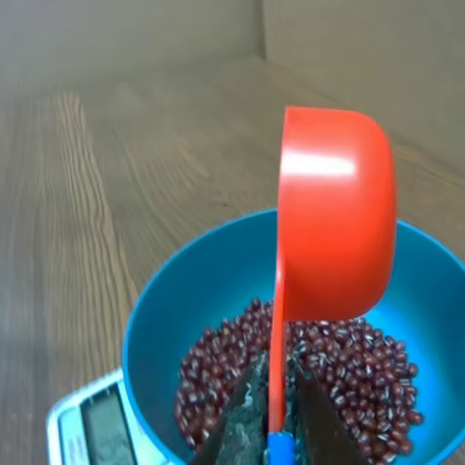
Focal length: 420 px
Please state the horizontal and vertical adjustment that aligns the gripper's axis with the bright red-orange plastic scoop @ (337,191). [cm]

right 1.1 centimetres / up 4.0 centimetres

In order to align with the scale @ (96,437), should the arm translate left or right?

left

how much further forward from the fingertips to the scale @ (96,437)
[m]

0.098 metres

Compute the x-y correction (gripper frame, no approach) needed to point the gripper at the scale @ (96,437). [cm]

left 11.4 centimetres / down 14.0 centimetres

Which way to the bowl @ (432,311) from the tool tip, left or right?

right

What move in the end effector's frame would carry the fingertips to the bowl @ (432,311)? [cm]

right 7.9 centimetres / down 6.8 centimetres / forward 12.4 centimetres

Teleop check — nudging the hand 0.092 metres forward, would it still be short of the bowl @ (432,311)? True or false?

true

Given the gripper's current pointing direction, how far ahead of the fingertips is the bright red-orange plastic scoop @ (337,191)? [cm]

1.7 centimetres

